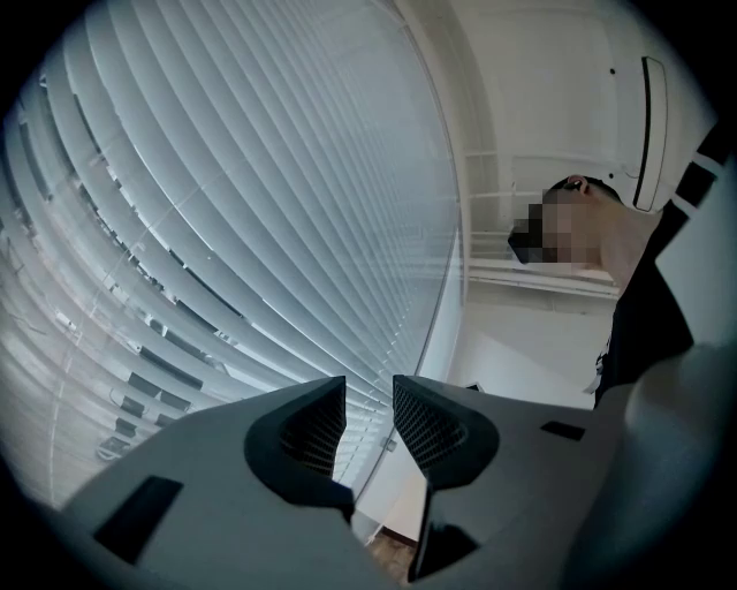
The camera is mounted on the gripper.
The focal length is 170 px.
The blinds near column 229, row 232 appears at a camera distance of 11.2 centimeters.
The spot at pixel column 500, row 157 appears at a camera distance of 107.5 centimeters.
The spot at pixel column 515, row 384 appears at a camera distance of 111.4 centimeters.
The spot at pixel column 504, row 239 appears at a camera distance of 148.9 centimeters.
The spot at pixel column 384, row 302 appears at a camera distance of 31.0 centimeters.
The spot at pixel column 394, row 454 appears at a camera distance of 37.1 centimeters.
